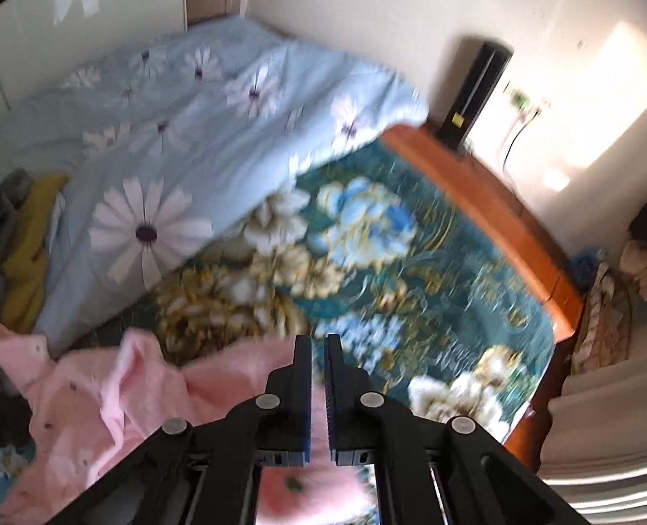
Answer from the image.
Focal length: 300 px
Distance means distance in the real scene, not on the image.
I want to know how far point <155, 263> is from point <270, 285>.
19.1 centimeters
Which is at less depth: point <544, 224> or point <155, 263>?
point <155, 263>
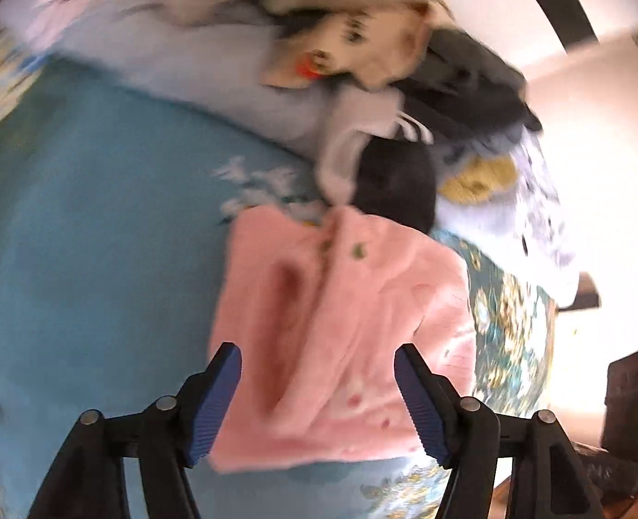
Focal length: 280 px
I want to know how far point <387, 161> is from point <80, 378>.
35.5 centimeters
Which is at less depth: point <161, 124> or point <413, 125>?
point <161, 124>
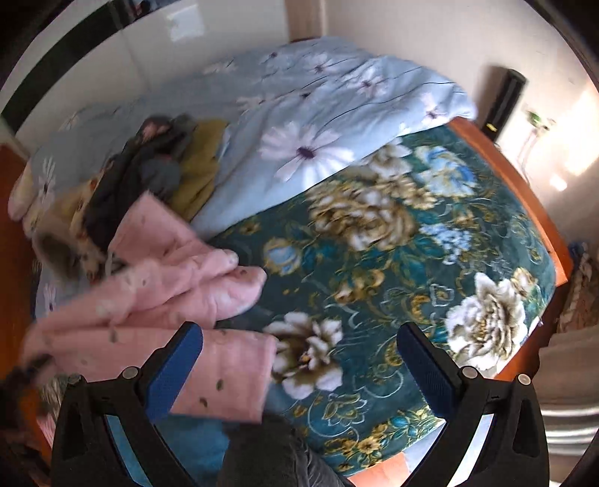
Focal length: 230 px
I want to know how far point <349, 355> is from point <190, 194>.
46.8 centimeters
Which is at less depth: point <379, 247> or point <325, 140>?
point <379, 247>
